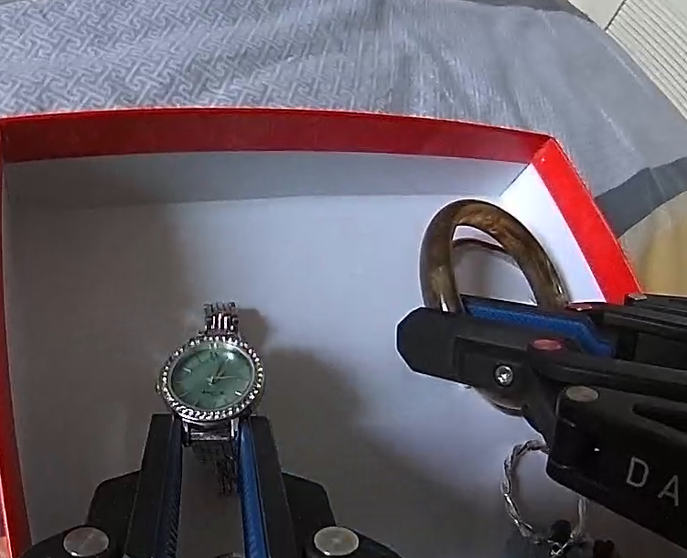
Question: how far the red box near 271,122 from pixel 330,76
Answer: 0.09 m

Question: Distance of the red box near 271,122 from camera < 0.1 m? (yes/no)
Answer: no

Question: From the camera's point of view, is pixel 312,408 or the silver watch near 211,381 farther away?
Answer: pixel 312,408

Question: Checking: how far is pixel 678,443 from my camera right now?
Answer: 0.08 m

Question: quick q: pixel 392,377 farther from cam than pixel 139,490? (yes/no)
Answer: yes

